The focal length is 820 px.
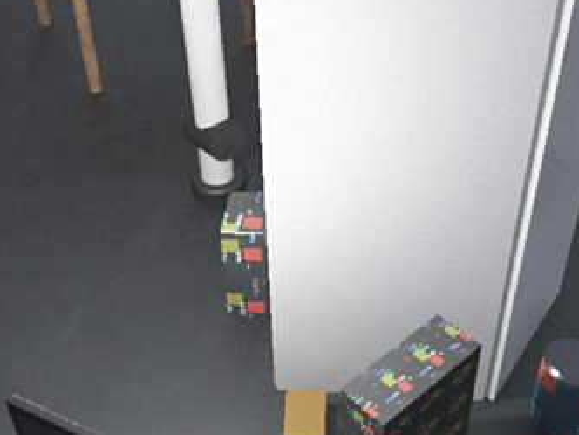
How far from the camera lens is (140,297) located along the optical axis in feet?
4.16

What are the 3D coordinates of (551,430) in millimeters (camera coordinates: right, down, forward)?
(326, 264, 1063)

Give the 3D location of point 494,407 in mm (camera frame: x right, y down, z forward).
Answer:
(266, 247, 1105)

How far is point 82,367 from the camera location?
1163 millimetres

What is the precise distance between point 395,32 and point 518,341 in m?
0.52

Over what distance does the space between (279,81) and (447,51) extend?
0.16 metres

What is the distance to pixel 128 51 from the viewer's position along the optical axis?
6.151 feet

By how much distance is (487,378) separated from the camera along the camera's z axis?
3.586 feet

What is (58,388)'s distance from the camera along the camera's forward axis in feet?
3.72

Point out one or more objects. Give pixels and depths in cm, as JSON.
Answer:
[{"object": "box", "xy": [246, 255], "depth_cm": 115.1}]

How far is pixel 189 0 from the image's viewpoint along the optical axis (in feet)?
3.93

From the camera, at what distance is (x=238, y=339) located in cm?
119.9

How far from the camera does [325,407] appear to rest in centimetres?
106.5
